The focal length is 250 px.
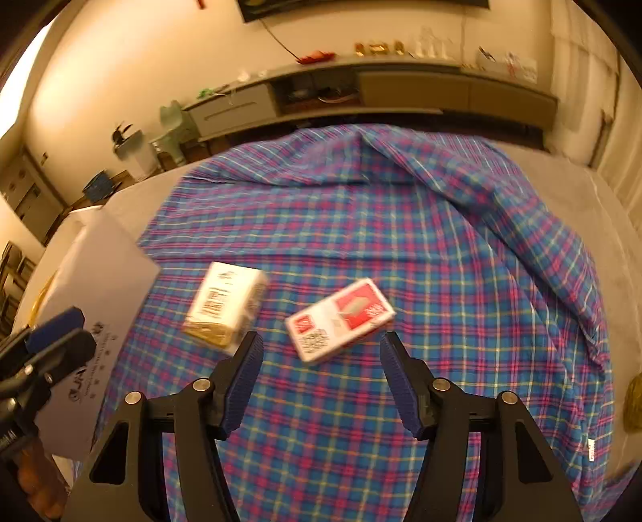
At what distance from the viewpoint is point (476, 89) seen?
0.778m

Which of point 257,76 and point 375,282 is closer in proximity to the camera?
point 375,282

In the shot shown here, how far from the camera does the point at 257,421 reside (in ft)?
0.501

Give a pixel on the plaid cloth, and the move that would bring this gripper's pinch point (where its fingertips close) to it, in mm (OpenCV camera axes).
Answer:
(401,225), offset (76, -81, 94)

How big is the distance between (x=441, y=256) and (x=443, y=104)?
4.018 ft

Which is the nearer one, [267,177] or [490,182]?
[490,182]

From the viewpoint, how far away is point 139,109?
1374 millimetres

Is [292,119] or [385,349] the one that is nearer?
[385,349]

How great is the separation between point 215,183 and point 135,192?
13.03 inches

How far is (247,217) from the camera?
276mm

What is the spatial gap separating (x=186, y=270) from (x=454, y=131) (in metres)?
1.447

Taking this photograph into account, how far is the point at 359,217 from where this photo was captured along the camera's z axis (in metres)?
0.237

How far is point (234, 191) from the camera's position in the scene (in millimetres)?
320

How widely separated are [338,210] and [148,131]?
2.443 m

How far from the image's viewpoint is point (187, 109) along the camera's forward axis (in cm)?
117.5

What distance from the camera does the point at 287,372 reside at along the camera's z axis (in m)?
0.170

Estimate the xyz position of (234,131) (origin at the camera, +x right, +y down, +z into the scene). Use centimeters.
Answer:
(-55.6, -90.3, 132.5)

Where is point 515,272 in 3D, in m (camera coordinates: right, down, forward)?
(0.161, 0.000, 0.158)
